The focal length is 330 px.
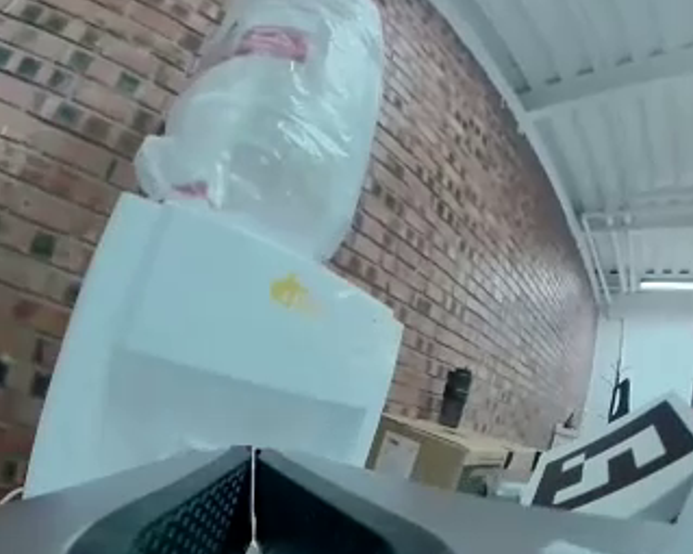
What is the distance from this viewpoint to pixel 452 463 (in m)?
0.613

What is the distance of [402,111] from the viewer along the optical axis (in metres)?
1.063

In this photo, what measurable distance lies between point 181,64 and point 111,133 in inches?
8.76

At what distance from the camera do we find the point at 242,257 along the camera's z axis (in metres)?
0.214

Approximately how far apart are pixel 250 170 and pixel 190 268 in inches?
5.22

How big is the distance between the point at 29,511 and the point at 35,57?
0.725m

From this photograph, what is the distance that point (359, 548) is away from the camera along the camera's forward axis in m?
0.063

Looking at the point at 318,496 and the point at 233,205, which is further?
the point at 233,205

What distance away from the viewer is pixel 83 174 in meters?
0.429

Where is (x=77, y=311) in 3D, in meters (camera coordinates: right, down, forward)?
(-0.151, 0.018, 0.144)

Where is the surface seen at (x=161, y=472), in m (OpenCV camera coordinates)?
(-0.049, 0.056, 0.073)

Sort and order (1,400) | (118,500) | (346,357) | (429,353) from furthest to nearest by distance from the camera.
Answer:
1. (429,353)
2. (1,400)
3. (346,357)
4. (118,500)

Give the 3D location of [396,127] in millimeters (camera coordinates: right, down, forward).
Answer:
(172, -472, 1030)

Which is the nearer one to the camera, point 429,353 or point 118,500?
point 118,500

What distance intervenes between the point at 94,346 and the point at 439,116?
136.0 cm

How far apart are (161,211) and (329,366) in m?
0.176

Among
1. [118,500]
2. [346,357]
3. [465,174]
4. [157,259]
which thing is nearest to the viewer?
[118,500]

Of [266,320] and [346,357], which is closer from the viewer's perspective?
[266,320]

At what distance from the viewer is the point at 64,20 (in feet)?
1.255

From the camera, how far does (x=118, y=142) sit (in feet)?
1.548

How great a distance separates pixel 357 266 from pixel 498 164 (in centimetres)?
115.1

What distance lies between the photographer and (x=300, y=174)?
307 millimetres

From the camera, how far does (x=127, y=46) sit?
47.5 cm
